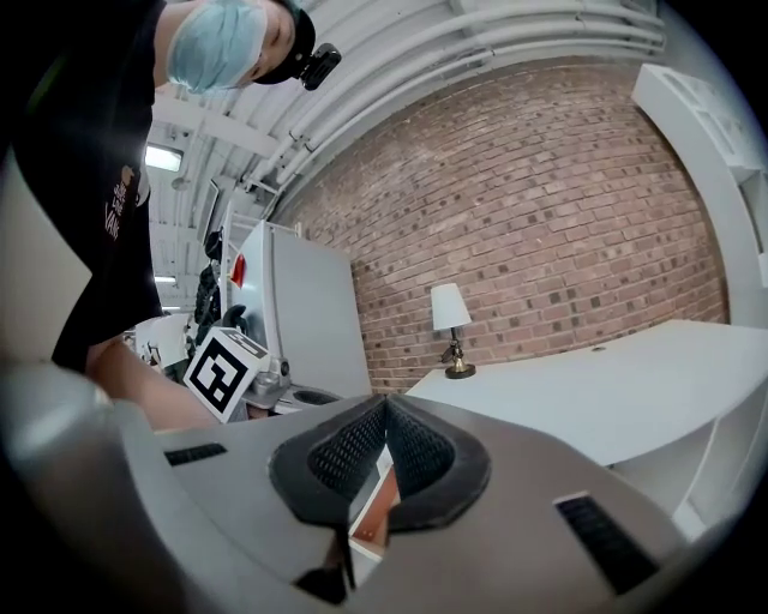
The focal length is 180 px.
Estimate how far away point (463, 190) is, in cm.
80.8
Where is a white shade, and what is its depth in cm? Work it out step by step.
Location: (449, 309)
Edges: (445, 284), (452, 326)
Apparent size = √((452 − 445)² + (326 − 284)²) = 43 px
Real size ≈ 17.7 cm
Distance from the camera = focal length × real size ÷ apparent size = 180 × 17.7 ÷ 43 = 74.1 cm
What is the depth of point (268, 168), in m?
1.28
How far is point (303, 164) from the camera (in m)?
1.34
